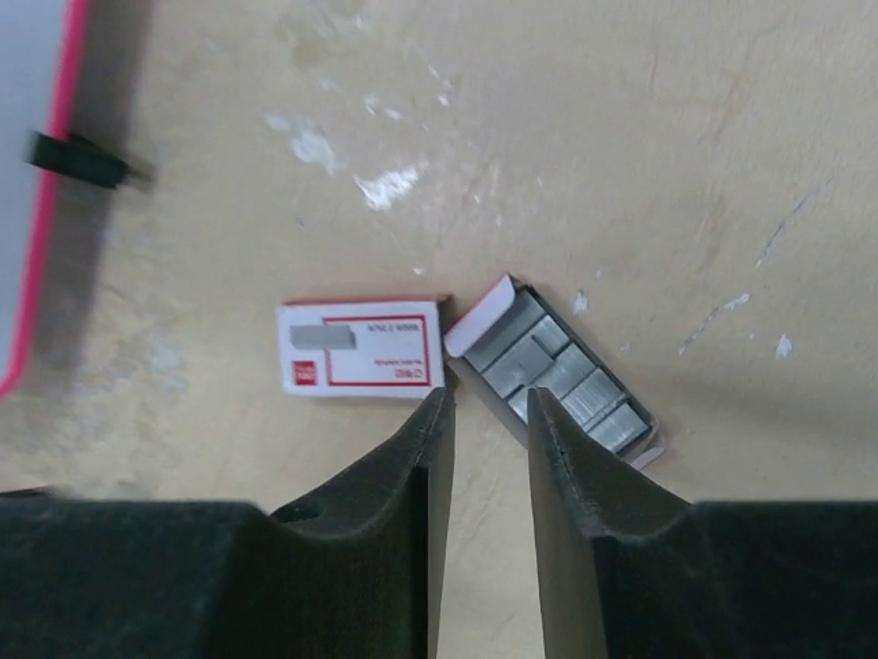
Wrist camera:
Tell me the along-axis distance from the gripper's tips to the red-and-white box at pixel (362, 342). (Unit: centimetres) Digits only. 5.9
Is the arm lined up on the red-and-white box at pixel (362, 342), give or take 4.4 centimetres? No.
